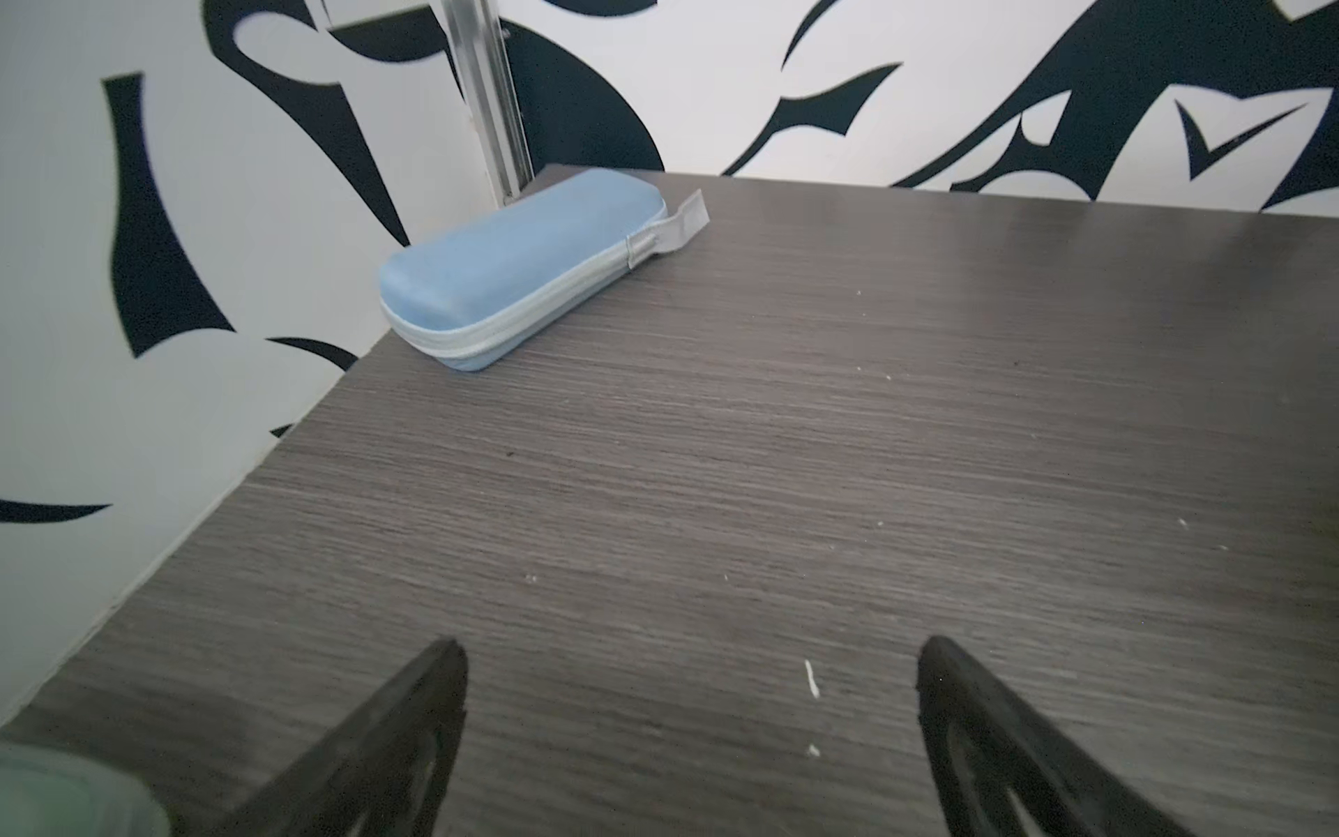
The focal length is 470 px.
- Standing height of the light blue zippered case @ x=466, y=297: 4 centimeters
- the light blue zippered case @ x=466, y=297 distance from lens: 23 centimeters
